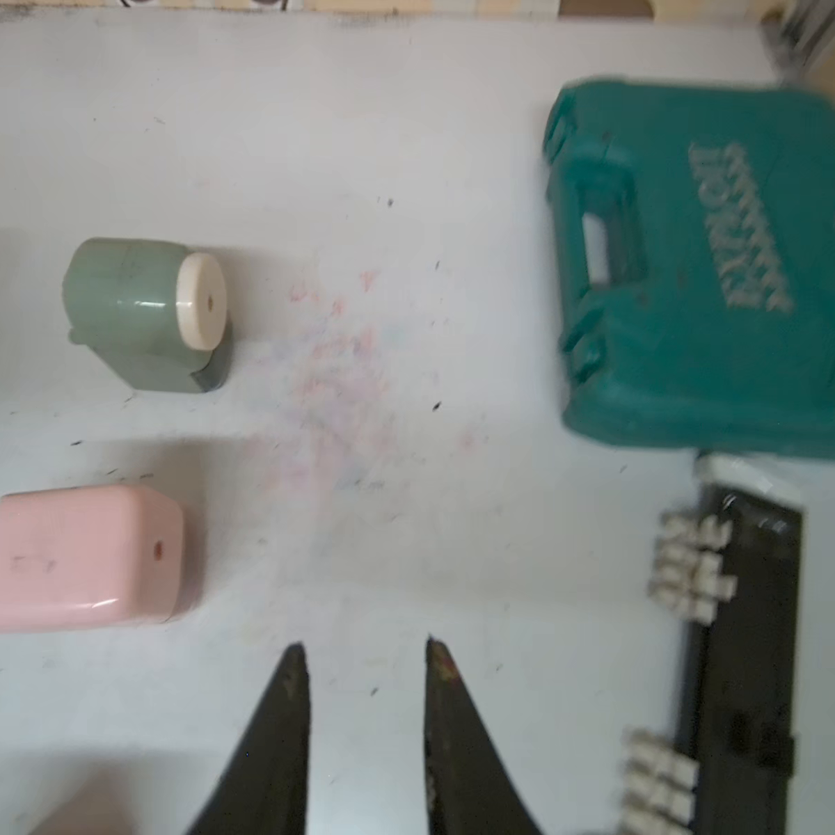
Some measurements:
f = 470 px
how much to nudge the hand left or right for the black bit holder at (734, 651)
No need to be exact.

18 cm right

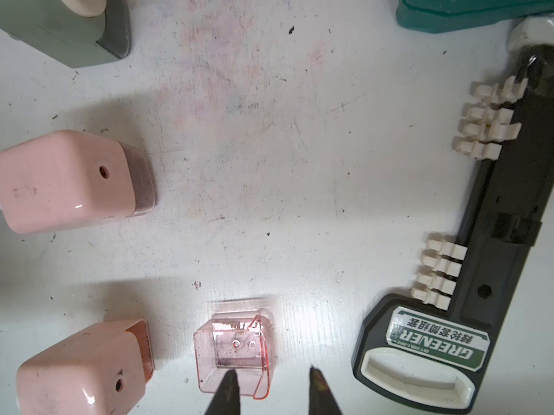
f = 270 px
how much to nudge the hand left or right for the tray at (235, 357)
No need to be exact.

3 cm left

